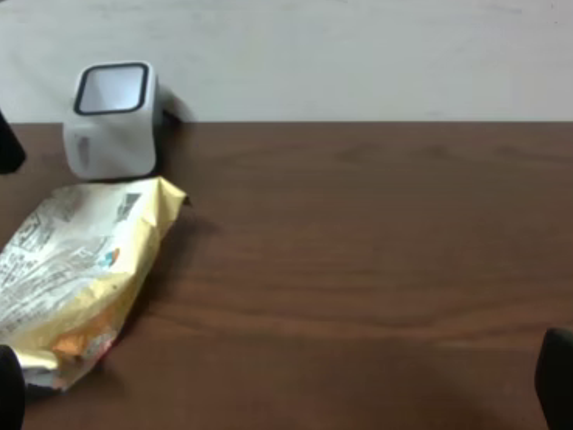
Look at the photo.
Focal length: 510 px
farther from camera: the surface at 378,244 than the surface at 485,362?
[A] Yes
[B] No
A
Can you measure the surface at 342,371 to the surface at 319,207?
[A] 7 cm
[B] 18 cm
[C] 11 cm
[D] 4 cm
B
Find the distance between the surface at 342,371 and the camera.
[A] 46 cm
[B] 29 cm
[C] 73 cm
B
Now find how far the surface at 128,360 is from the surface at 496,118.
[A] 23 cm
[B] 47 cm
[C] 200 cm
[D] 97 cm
B
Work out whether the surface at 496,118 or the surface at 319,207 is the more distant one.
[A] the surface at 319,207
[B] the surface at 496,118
B
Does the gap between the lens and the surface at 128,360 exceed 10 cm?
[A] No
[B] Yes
B
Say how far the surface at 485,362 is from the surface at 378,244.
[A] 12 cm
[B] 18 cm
A
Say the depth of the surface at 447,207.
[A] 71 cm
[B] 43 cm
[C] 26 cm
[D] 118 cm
B
